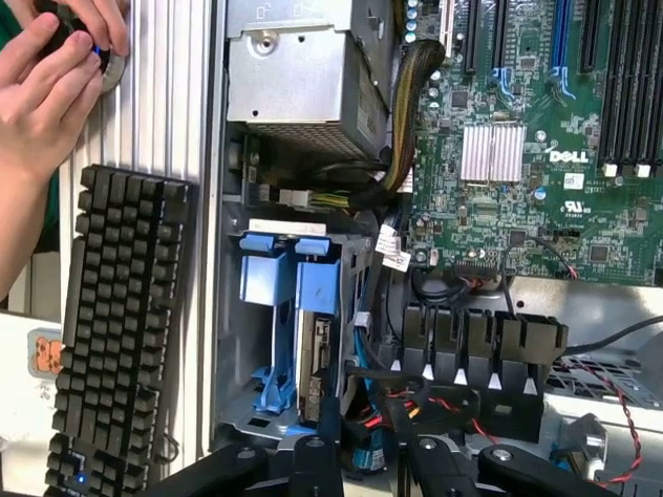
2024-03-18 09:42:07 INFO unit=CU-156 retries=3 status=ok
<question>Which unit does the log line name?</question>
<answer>CU-156</answer>
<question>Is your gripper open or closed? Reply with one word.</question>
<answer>Closed</answer>
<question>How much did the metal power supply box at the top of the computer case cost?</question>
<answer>I can't tell its price from the photo.</answer>
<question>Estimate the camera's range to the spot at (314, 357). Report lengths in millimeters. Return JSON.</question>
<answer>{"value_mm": 228}</answer>
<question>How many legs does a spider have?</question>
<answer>Eight legs</answer>
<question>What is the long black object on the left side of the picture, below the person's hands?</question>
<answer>It is a black computer keyboard.</answer>
